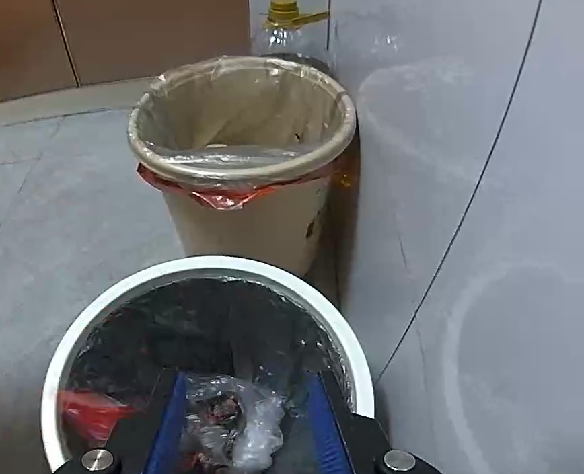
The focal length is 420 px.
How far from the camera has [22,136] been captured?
0.930 m

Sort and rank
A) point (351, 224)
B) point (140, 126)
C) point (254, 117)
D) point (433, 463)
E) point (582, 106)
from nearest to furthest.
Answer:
point (582, 106), point (433, 463), point (140, 126), point (351, 224), point (254, 117)

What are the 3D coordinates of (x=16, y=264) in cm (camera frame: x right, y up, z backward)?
(-51.2, -4.2, -65.3)

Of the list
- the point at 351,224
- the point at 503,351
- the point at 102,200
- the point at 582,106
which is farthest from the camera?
the point at 102,200

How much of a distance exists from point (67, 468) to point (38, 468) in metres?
0.546

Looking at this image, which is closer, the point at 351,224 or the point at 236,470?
the point at 236,470

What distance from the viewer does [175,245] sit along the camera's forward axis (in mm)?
696

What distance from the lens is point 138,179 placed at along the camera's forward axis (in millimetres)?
807

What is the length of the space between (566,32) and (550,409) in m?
0.127

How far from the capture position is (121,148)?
2.875 ft

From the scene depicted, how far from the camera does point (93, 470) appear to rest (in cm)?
6.3

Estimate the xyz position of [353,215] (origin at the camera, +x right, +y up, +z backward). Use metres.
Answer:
(0.078, 0.028, -0.522)

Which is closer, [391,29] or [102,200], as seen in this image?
[391,29]

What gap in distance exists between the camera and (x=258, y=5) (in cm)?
65.6

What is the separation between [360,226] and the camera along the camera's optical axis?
1.579 feet

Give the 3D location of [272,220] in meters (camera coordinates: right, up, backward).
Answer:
(-0.022, 0.019, -0.479)

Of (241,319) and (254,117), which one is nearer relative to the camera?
(241,319)

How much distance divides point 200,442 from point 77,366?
156mm

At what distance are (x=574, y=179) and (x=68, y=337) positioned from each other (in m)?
0.339

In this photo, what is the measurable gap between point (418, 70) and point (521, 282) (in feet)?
0.573

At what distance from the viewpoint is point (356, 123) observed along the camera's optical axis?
1.603 ft

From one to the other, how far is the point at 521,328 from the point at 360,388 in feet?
0.506

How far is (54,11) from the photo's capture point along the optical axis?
2.460 feet
